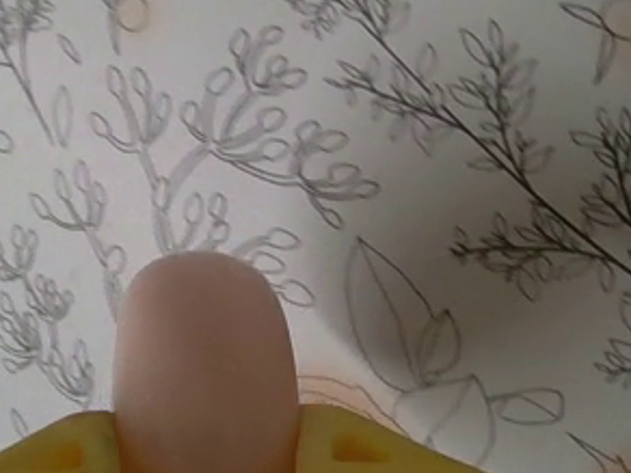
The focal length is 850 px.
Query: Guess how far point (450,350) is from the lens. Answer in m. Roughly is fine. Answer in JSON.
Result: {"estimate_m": 0.14}
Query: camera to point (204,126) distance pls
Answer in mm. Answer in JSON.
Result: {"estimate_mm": 147}
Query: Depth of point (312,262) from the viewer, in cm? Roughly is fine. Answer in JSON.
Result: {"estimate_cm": 15}
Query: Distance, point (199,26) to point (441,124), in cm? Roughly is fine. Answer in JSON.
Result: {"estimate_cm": 4}
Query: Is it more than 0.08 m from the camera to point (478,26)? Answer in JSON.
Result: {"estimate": true}
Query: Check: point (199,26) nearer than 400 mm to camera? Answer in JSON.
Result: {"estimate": true}
